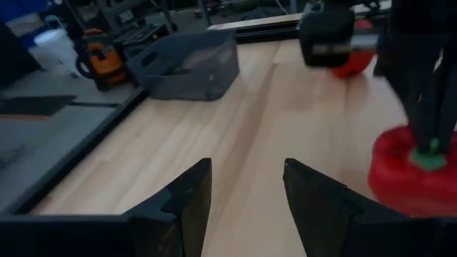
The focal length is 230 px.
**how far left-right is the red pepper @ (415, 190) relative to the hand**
Best guess: 11.1 cm right.

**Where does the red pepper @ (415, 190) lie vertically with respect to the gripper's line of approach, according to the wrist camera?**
Just 3.2 cm down.

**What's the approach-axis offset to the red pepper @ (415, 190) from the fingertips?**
3.1 cm.

